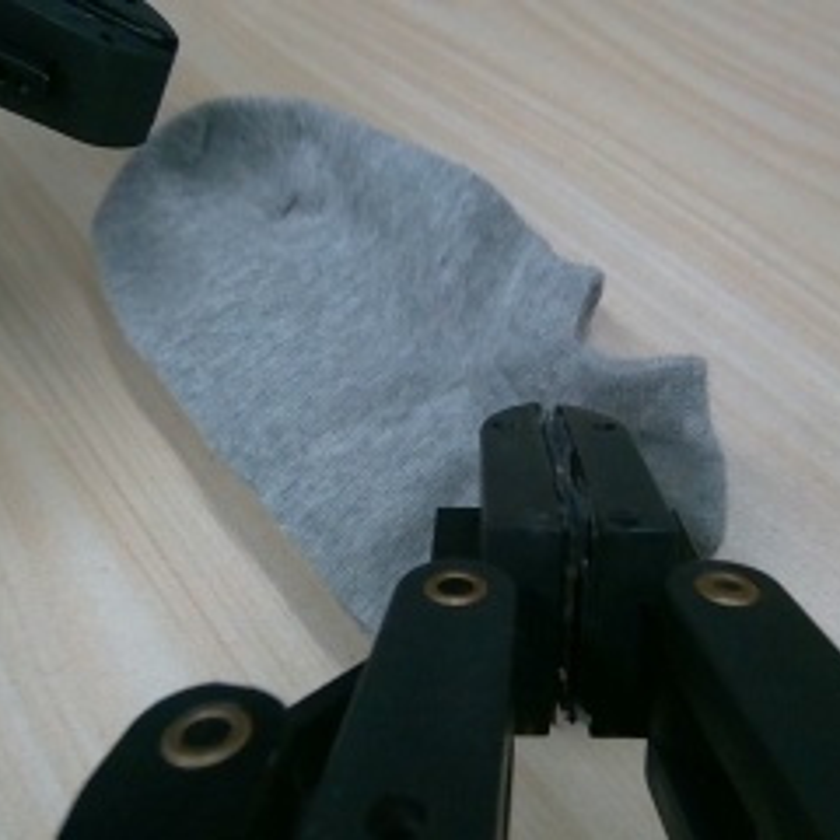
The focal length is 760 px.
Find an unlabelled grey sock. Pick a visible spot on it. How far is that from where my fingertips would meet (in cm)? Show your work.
Where the fingertips would meet: at (542, 464), depth ~ 11.2 cm
Unlabelled grey sock: at (351, 309), depth ~ 15.4 cm
Forward = object depth - fingertip depth = 15.4 - 11.2 = 4.2 cm
Right of the fingertips ~ -3.5 cm
Down from the fingertips ~ -2.9 cm
Total distance = sqrt(forward**2 + right**2 + down**2) = sqrt(4.2**2 + (-3.5)**2 + (-2.9)**2) = 6.2 cm
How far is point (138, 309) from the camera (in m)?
0.171
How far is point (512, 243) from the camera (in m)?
0.153
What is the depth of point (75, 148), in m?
0.217
